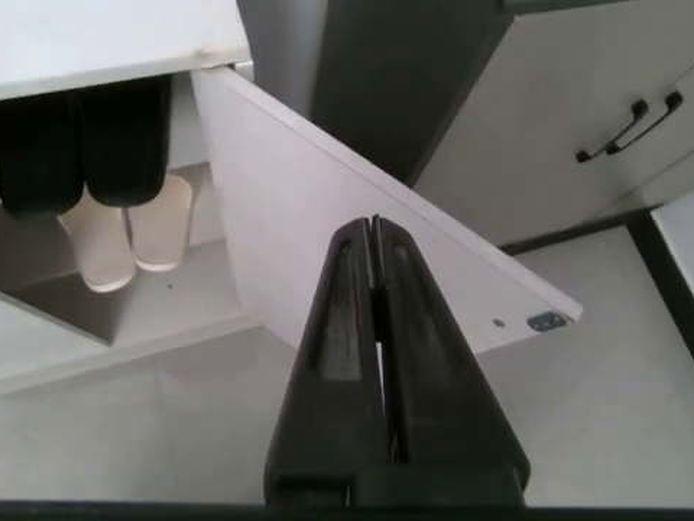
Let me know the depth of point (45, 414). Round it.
0.97 m
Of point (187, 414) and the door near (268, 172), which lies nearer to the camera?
the door near (268, 172)
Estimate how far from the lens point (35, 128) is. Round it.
0.46 m
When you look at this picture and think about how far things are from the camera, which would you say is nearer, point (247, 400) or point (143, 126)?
point (143, 126)
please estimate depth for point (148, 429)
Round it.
0.96 m
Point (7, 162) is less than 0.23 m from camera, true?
no
